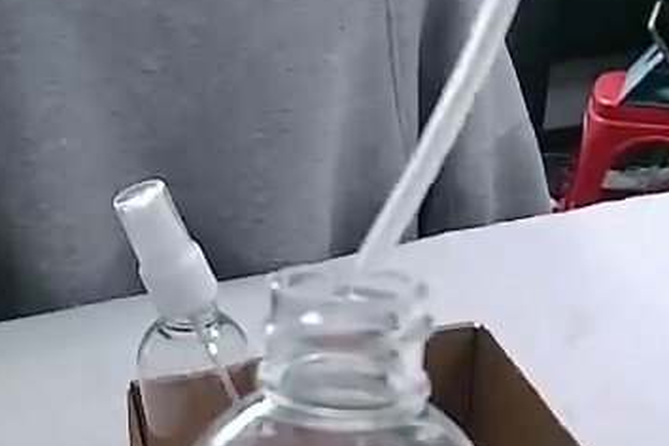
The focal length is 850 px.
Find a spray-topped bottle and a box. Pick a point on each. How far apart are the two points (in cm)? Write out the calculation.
Spray-topped bottle: at (193, 339), depth ~ 31.2 cm
Box: at (479, 386), depth ~ 39.2 cm
Difference across the image ~ 12.4 cm
Depth difference = 39.2 - 31.2 = 8.0 cm
Total distance = sqrt(difference across the image**2 + depth difference**2) = sqrt(12.4**2 + 8.0**2) = 14.8 cm
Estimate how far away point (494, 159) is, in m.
0.54
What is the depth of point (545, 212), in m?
0.59
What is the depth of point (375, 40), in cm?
50.0
